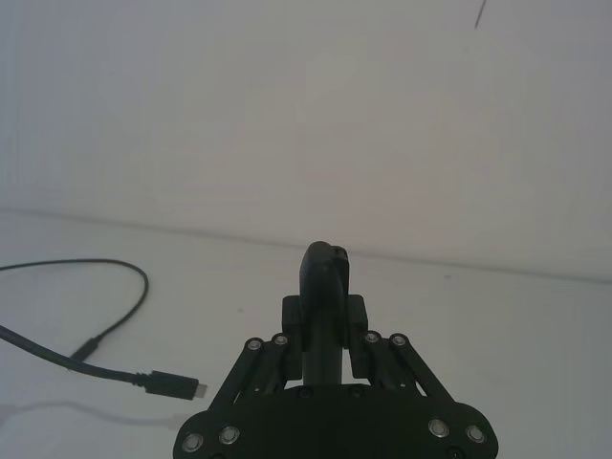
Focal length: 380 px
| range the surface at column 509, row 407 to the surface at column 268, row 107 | 36 cm |
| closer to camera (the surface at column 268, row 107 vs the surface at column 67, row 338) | the surface at column 67, row 338 |
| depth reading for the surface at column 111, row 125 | 47 cm |
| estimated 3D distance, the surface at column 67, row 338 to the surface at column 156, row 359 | 9 cm |
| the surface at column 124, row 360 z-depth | 31 cm |
